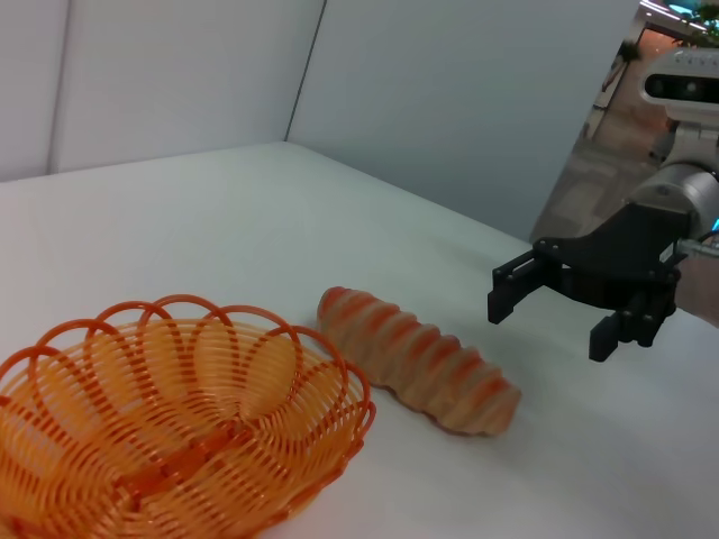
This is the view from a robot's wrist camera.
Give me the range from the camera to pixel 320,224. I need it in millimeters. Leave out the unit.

660

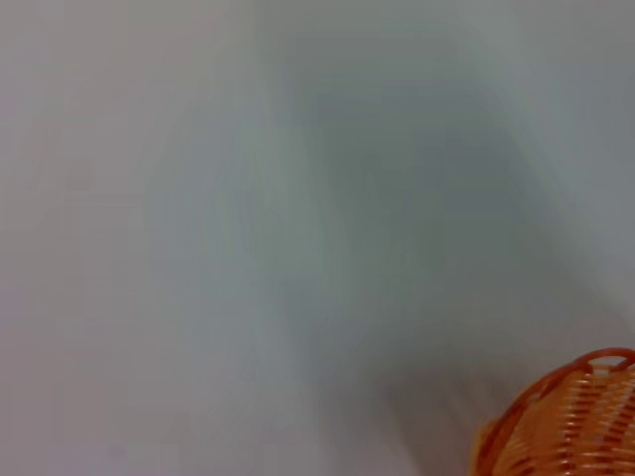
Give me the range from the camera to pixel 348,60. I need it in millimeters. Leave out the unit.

312

